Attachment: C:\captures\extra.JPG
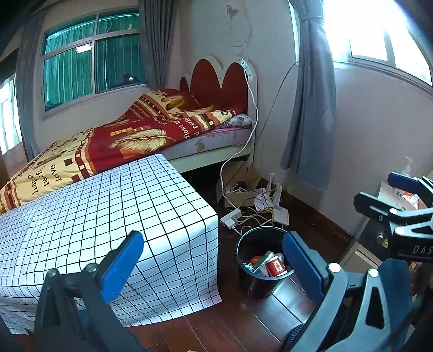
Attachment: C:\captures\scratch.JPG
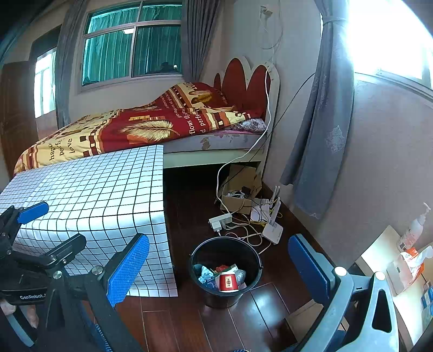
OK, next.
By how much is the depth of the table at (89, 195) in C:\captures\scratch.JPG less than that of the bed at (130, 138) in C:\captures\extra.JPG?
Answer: 34.0 cm
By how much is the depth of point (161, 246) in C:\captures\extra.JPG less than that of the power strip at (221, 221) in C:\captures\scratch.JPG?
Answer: 60.6 cm
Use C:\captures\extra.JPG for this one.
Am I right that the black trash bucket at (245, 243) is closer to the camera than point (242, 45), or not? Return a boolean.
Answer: True
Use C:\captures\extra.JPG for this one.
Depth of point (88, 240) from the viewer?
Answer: 32.0 cm
